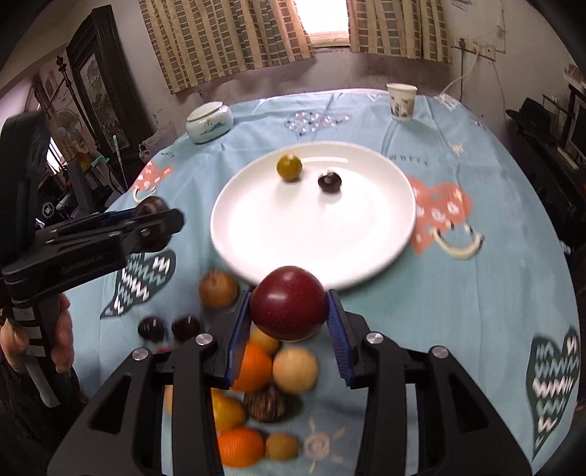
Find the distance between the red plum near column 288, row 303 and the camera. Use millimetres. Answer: It's roughly 104 mm from the lens.
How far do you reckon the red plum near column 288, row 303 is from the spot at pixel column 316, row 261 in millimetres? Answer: Around 143 mm.
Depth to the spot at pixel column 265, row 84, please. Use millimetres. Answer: The depth is 1022 mm.
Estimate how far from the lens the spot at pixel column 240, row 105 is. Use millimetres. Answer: Somewhere near 686 mm.
